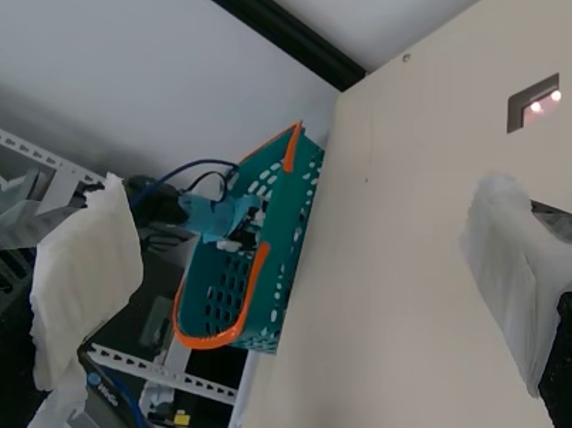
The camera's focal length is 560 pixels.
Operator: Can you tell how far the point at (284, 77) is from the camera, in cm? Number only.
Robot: 104.5
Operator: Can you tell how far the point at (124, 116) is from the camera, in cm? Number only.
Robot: 130.4
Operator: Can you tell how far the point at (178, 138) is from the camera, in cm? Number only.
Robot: 132.6
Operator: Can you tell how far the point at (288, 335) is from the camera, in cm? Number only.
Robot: 76.6
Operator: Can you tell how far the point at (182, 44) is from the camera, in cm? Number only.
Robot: 104.0
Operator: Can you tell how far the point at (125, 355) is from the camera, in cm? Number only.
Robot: 131.6
